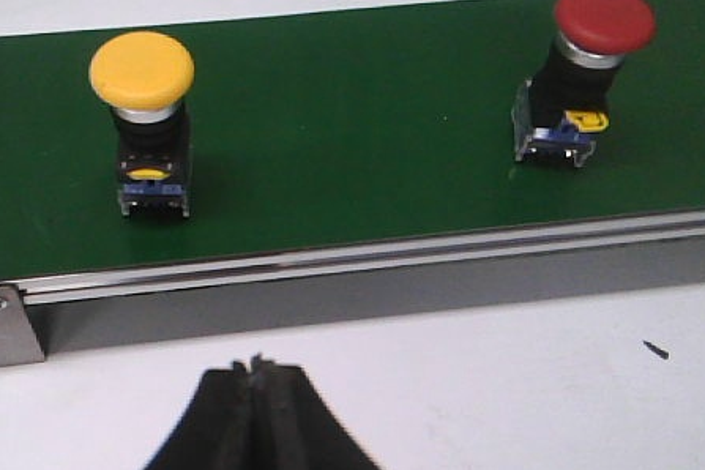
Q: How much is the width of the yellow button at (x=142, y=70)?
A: roughly 0.037 m
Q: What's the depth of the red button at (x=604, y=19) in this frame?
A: I'd say 0.311 m.
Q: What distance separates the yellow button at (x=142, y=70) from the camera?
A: Close to 0.284 m.
